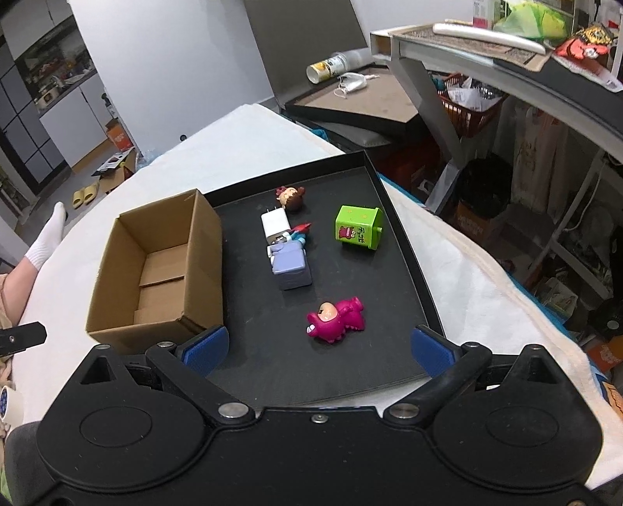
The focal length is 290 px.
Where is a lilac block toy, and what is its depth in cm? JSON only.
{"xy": [290, 266], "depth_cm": 33.8}
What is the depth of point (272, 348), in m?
0.329
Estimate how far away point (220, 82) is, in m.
1.408
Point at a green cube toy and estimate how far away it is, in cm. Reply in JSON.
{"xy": [358, 228], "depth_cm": 35.3}
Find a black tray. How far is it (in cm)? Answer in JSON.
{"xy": [405, 249], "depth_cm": 36.1}
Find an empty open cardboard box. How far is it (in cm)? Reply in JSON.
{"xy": [155, 273], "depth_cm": 40.7}
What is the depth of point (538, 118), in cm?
42.3
